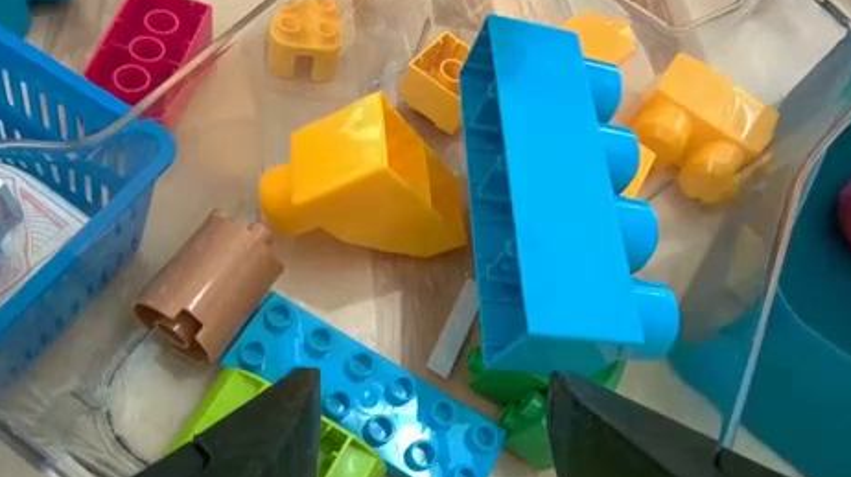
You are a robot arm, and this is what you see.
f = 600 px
Straight-line range from the fingertips to the brown peg: four inches.
In the gripper's forward direction, the gap from the tips to the blue brick at (435, 439) measures three inches.
Judging by the wrist camera, the tool tip reaches alignment with the blue brick at (435, 439) by moving down.
